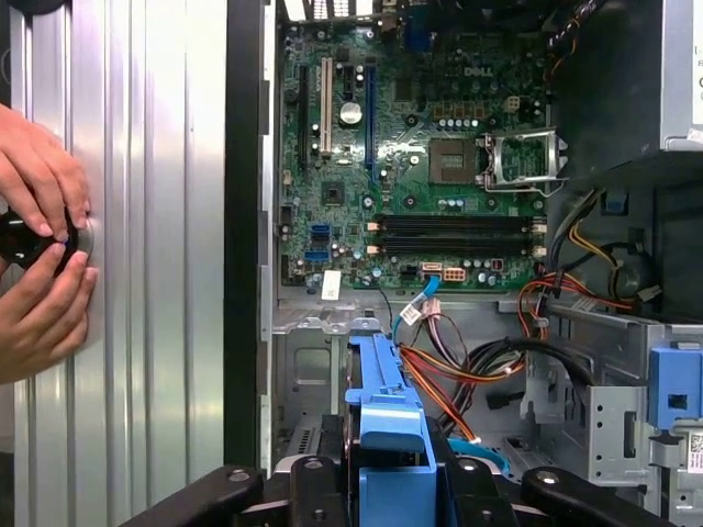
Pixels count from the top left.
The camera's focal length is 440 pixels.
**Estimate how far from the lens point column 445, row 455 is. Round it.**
Estimated at 12 centimeters.

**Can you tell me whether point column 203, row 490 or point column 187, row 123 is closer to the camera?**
The nearer one is point column 203, row 490.

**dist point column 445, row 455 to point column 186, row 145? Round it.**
Roughly 40 centimeters in a straight line.

